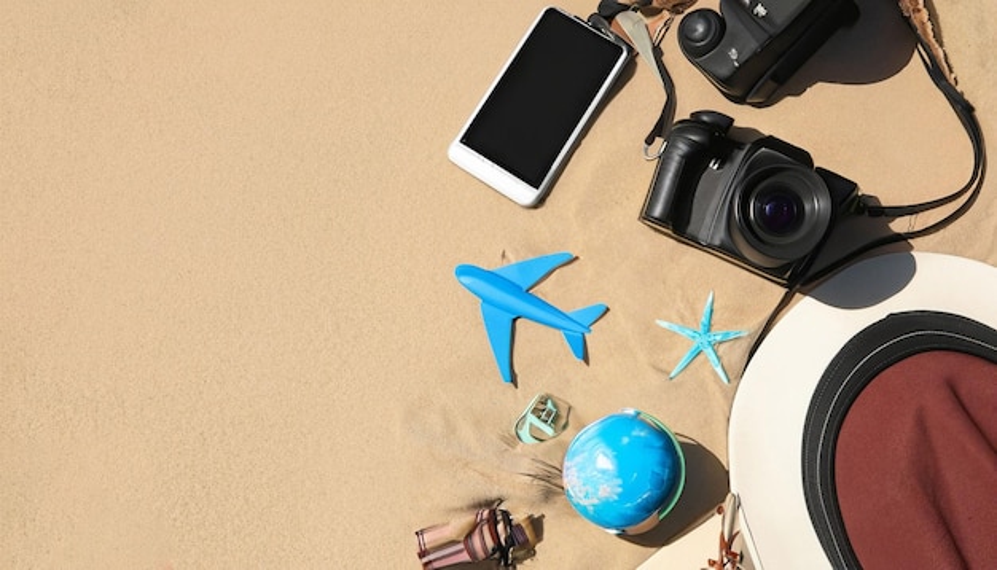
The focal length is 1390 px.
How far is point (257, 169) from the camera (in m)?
1.035
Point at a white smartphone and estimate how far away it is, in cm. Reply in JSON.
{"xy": [539, 105], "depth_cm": 100.5}
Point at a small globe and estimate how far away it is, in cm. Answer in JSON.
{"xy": [625, 472], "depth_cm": 89.8}
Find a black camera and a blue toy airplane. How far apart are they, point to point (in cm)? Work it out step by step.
Black camera: at (744, 198), depth ~ 91.9 cm
Blue toy airplane: at (524, 304), depth ~ 100.4 cm
Offset in the image plane ~ 16.1 cm
Depth offset = 100.4 - 91.9 = 8.5 cm
Straight-line distance = sqrt(offset in the image plane**2 + depth offset**2) = sqrt(16.1**2 + 8.5**2) = 18.2 cm
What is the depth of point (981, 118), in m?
0.994
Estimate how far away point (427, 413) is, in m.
1.005
